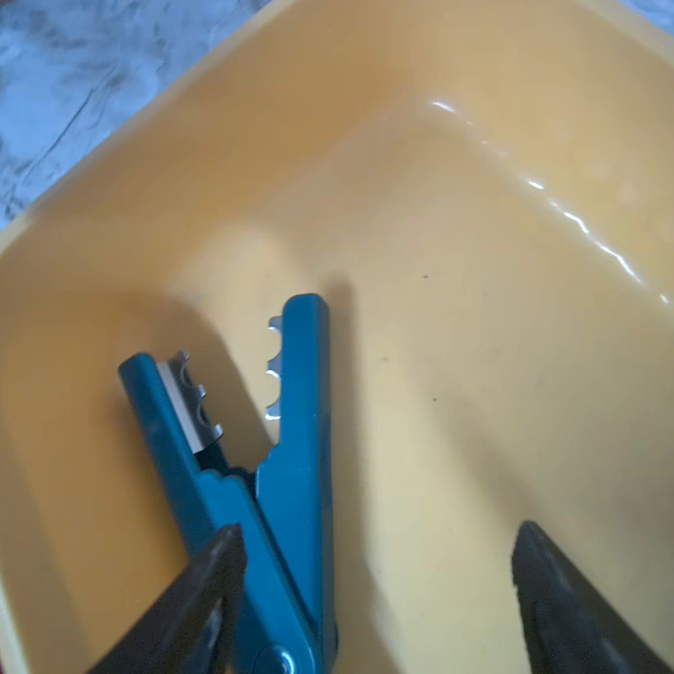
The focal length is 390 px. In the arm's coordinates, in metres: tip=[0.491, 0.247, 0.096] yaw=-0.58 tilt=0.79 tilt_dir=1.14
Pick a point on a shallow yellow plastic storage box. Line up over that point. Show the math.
Shallow yellow plastic storage box: at (493, 61)
Spot straight below the gripper: (406, 509)
Error right in the image ≈ 0.042 m
Error up in the image ≈ 0.165 m
Image right, in the arm's axes = (cos(yaw), sin(yaw)) = (cos(-0.58), sin(-0.58)) = (0.836, -0.548)
Image up, in the arm's axes = (-sin(yaw), cos(yaw)) = (0.548, 0.836)
Move = error right × image right + error up × image up = 0.042 × (0.836, -0.548) + 0.165 × (0.548, 0.836) = (0.126, 0.115) m
New position = tip + move = (0.491, 0.247) + (0.126, 0.115) = (0.617, 0.362) m
Length of the move = √(0.126² + 0.115²) = 0.171 m
Lined up before moving (within 0.02 m)? 0.171 ≥ 0.02, so no
